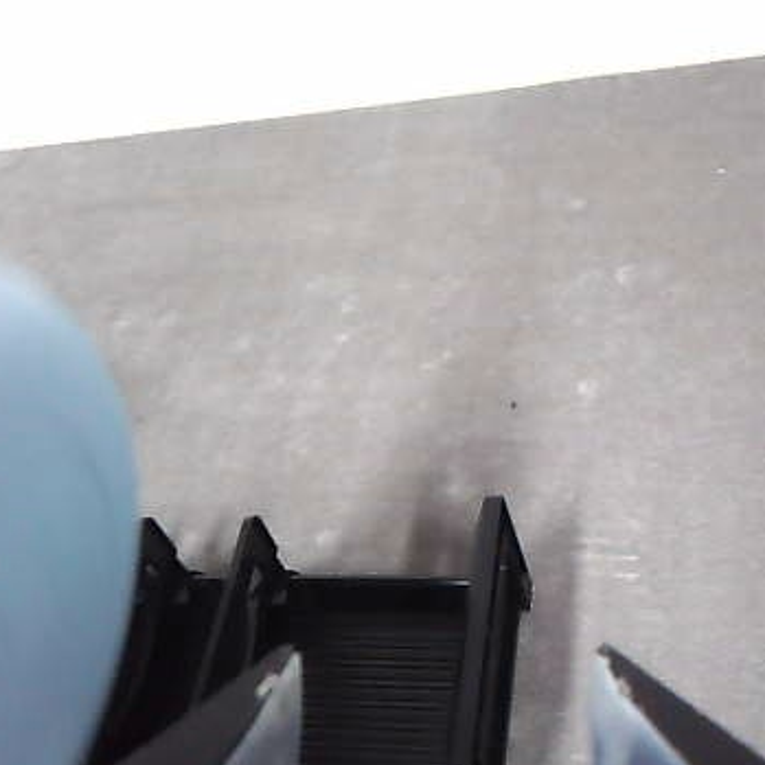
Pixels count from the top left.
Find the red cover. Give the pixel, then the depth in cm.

This image doesn't seem to have a red cover in it.

